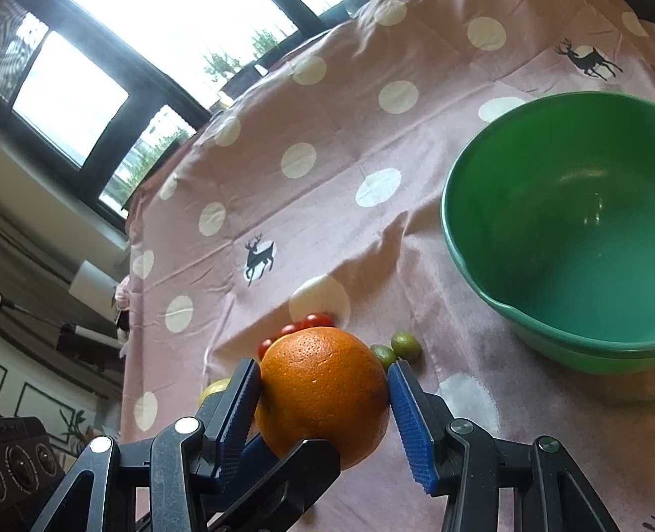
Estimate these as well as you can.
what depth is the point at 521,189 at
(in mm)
The camera is 204 mm from the point at 521,189.
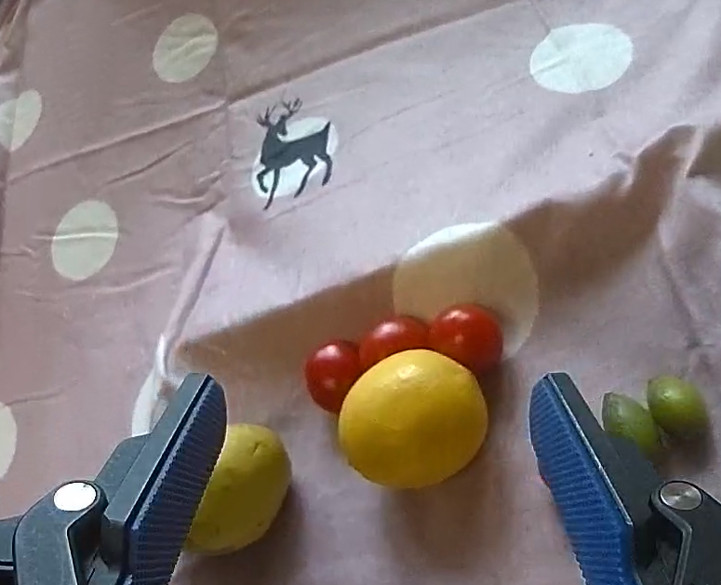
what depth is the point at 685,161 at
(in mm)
The camera is 198 mm from the point at 685,161.
